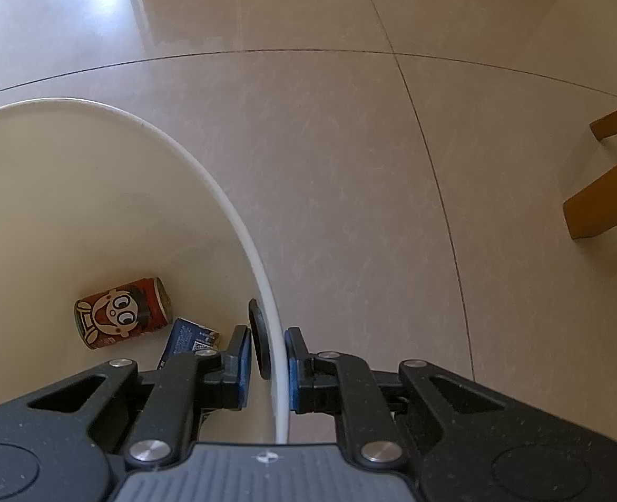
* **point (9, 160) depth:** 149 millimetres
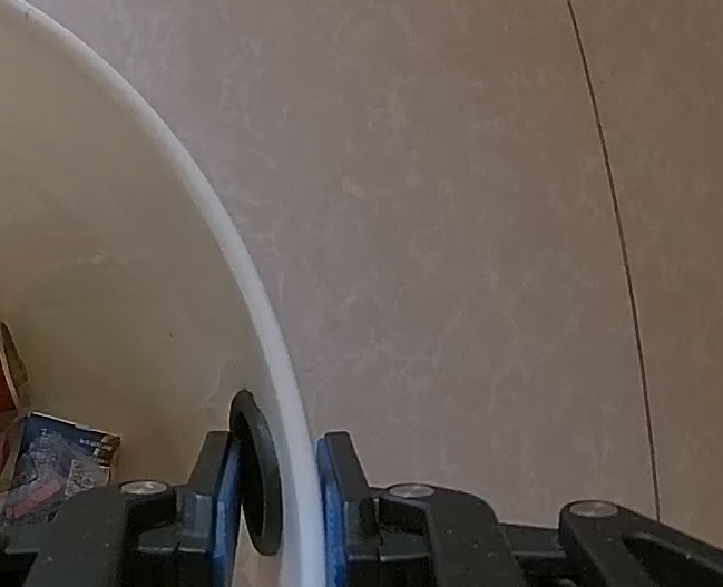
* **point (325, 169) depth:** 455 millimetres
